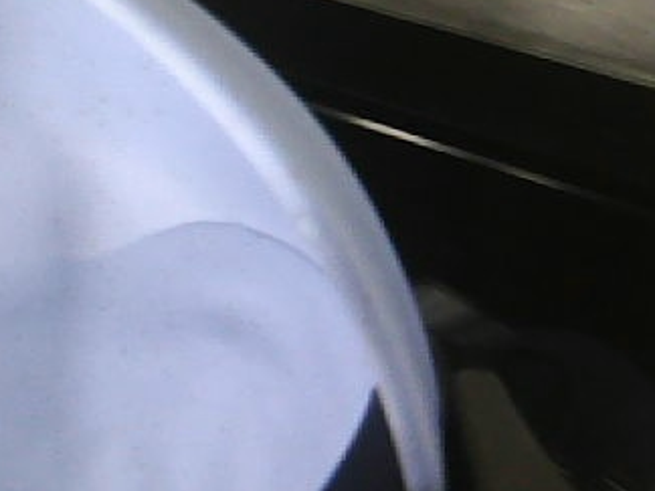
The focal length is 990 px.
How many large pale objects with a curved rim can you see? I can see one large pale object with a curved rim.
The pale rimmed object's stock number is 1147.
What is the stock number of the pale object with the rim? Its stock number is 1147.
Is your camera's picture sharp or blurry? Rather blurry
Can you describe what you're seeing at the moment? A pale bluish-white, rounded object with a thick curved rim fills the left side, against a mostly black background with a thin shiny line and a greyish surface at the top right.
Less than 10 centimetres from the camera: is that where the periwinkle bowl at x=31, y=287 is? (Y/N) N
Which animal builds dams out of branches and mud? The beaver
How much distance separates the camera from the spot at x=500, y=475? A rough figure will do. Spell it out. nine centimetres
